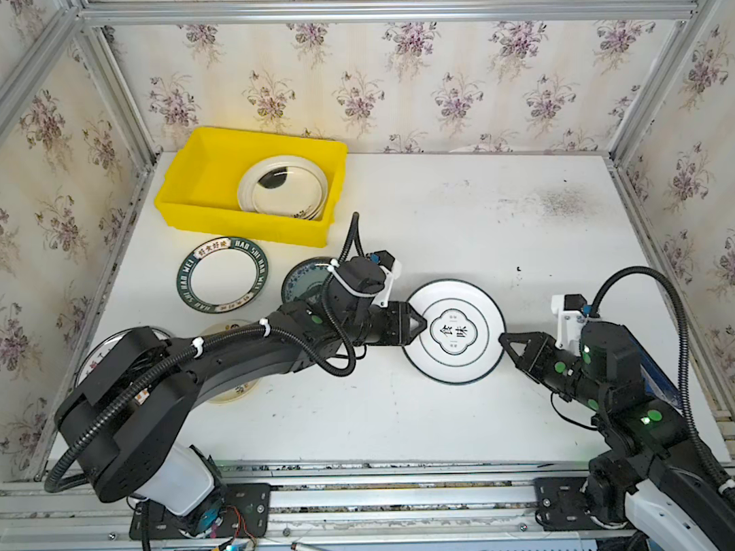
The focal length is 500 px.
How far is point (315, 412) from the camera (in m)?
0.84
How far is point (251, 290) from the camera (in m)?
0.98
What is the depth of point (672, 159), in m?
1.10
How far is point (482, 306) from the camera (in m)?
0.85
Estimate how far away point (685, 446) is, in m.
0.56
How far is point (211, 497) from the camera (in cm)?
64.1
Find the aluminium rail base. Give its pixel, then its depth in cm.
(391, 518), 74.1 cm
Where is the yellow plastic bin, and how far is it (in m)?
(267, 187), 1.114 m
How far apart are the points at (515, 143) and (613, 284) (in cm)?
63.3
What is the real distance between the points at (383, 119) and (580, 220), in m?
0.52
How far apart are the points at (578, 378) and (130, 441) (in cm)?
55.9
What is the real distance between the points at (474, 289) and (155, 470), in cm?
56.1
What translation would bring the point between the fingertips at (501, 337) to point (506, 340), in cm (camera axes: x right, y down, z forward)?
0.4, 0.2, -1.3
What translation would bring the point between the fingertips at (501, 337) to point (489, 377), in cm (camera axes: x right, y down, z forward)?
-2.8, 5.3, -3.8
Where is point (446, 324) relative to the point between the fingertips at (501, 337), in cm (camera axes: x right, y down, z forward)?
-8.7, -1.5, 2.5
